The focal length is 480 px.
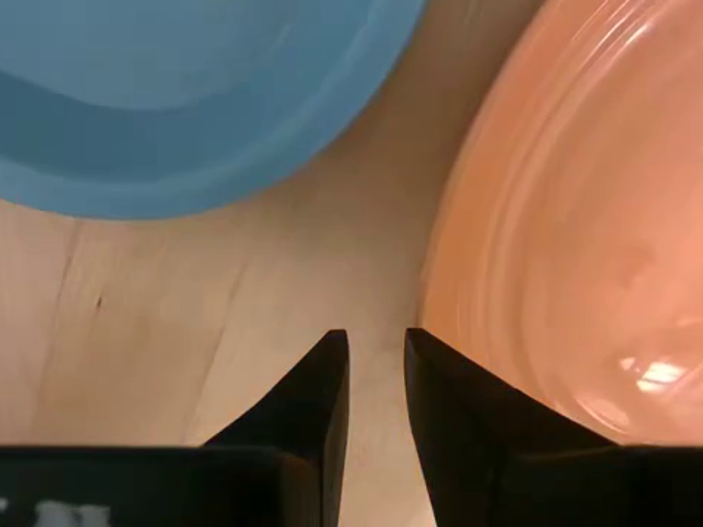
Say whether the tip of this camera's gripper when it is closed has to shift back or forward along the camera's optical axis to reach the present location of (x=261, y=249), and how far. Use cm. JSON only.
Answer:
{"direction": "forward", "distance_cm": 2.4}

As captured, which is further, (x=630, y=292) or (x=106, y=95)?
(x=630, y=292)

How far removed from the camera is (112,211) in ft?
0.337

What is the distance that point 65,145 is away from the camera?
0.100 meters

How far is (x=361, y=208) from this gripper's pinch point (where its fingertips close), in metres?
0.043

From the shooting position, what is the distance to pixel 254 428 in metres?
0.062

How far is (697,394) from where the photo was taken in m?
0.170

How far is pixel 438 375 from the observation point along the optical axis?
8.1cm

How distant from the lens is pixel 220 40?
0.355 feet

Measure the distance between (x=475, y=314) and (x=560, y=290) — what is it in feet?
0.093

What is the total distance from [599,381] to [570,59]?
4.02 inches

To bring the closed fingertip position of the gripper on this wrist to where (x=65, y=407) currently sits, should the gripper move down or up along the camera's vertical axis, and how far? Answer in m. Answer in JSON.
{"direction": "down", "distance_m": 0.026}

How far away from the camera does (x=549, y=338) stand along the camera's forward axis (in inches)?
6.12

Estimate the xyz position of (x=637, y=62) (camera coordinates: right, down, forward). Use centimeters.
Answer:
(7.6, -5.4, 13.1)

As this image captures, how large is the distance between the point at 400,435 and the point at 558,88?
0.123m

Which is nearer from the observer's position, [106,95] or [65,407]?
[106,95]

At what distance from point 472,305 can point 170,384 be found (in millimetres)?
98

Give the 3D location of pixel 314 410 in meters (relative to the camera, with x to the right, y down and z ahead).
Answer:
(-0.005, 0.021, 0.067)

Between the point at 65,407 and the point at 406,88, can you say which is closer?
the point at 406,88

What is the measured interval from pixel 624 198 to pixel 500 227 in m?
0.038

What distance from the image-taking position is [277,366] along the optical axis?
0.496 feet

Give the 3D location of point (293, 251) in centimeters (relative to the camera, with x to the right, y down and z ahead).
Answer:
(-1.7, -0.4, 13.6)

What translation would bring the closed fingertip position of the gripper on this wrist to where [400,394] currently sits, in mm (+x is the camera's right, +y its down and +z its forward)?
(13, 25, 54)

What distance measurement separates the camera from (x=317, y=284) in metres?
0.141

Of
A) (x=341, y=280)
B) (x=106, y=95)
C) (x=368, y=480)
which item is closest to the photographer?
(x=106, y=95)

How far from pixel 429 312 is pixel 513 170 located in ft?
0.156

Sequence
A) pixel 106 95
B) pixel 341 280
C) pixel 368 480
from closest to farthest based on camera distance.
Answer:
pixel 106 95 < pixel 341 280 < pixel 368 480
